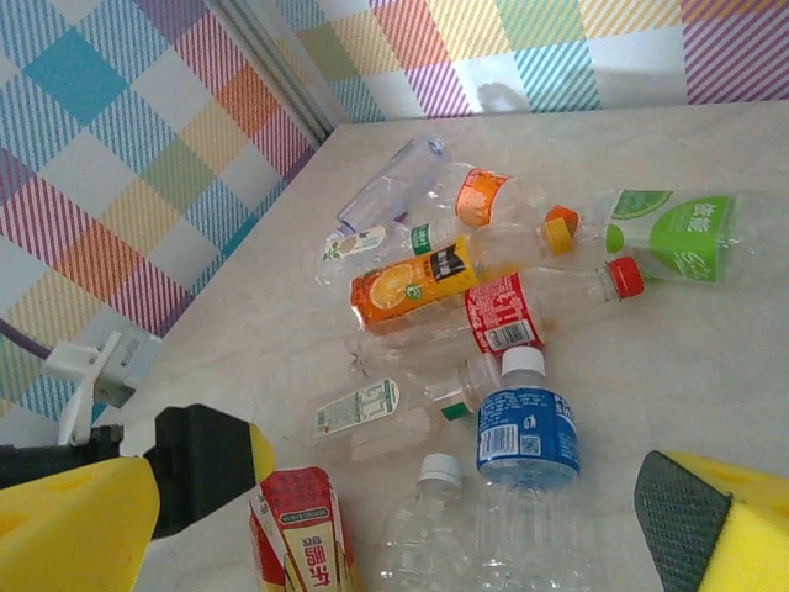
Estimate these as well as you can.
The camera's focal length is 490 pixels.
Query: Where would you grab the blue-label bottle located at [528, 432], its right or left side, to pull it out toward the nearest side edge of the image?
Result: right
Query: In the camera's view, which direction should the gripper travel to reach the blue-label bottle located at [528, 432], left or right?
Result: right
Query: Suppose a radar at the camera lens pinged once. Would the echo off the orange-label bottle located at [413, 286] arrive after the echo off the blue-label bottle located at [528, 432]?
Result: yes
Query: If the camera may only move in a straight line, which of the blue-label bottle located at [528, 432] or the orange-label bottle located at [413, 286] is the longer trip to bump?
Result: the orange-label bottle
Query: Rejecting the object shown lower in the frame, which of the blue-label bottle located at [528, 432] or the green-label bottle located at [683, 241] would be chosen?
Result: the green-label bottle
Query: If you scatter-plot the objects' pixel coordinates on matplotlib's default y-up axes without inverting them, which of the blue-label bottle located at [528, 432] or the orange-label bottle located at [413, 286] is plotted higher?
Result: the blue-label bottle
